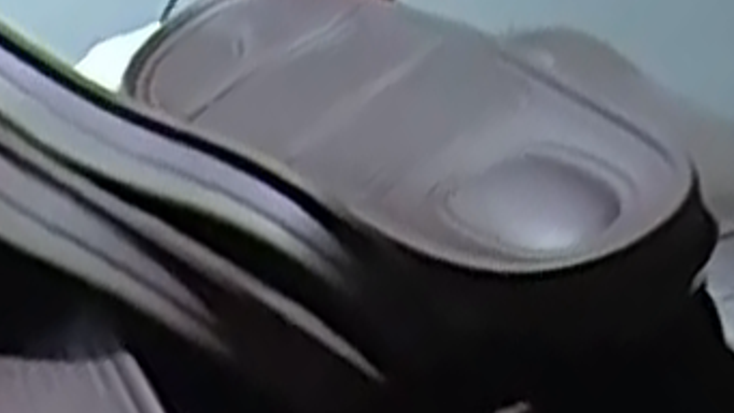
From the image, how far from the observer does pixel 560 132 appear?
440mm

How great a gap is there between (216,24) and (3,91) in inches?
6.53

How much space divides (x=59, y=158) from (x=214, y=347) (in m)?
0.091

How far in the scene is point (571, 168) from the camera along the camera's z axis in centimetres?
43.0

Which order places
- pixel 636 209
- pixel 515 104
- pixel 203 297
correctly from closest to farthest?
pixel 203 297, pixel 636 209, pixel 515 104

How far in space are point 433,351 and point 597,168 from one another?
7.8cm

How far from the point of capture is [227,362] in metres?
0.350

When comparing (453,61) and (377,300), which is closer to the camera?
(377,300)

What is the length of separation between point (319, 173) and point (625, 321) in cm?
11.2

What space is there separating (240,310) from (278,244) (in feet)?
0.083

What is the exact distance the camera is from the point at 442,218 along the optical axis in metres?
0.422

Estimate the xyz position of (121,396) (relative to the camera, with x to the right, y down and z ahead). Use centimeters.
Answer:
(-5.4, 4.2, 35.6)

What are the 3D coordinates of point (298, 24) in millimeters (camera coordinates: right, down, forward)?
(-24, -64, 573)

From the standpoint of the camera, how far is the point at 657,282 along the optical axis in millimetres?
413

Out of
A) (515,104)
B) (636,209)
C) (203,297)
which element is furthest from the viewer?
(515,104)

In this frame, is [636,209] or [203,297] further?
[636,209]

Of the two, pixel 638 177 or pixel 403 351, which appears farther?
pixel 638 177

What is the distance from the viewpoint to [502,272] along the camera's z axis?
386mm

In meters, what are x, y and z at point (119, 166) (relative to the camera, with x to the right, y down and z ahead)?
(-0.062, -0.010, 0.406)

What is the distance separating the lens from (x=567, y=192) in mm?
428

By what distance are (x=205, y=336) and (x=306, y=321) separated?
2.3 centimetres

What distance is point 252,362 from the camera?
35.2 cm

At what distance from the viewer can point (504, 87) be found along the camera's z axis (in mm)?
467
